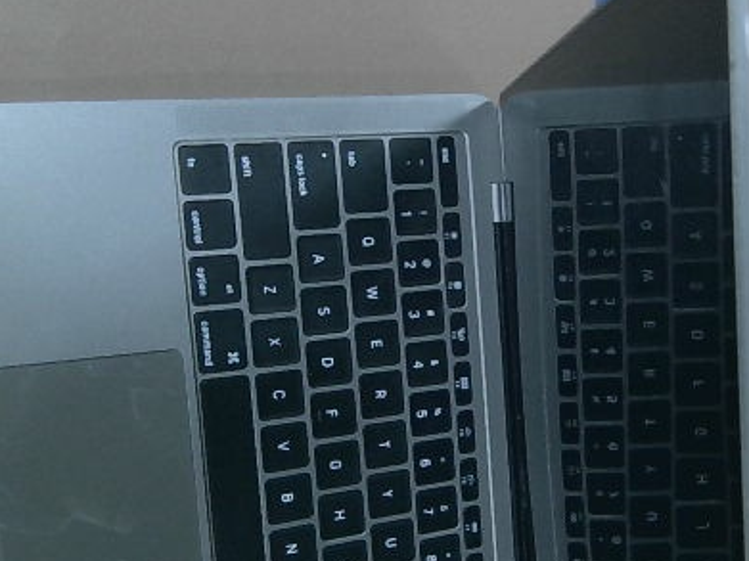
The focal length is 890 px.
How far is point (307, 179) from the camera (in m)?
0.34
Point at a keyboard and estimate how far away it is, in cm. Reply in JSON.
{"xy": [324, 244], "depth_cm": 33.9}
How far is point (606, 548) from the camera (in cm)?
37.5
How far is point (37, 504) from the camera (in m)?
0.31
